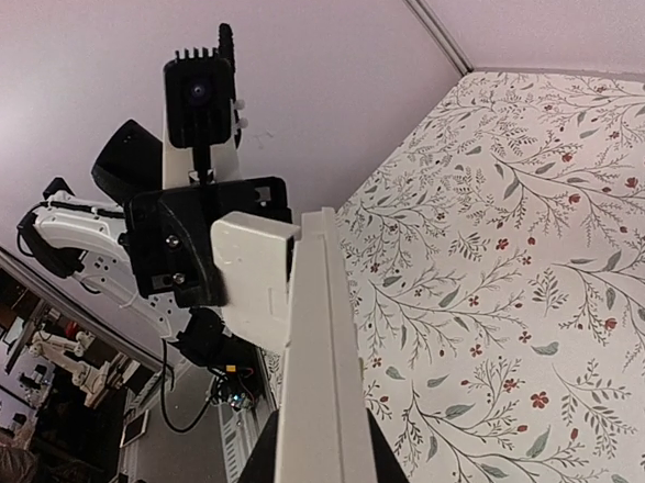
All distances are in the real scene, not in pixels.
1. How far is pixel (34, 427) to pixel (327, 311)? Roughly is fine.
393 cm
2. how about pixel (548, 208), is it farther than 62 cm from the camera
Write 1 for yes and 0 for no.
0
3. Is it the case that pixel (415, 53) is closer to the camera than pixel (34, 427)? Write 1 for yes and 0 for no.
1
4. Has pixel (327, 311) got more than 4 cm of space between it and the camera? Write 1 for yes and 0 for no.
1
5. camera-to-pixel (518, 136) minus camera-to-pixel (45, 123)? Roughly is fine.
-8 cm
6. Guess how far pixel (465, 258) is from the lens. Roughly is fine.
45 cm
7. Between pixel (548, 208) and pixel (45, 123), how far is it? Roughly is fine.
86 cm
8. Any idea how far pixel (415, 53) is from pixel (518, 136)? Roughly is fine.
37 cm
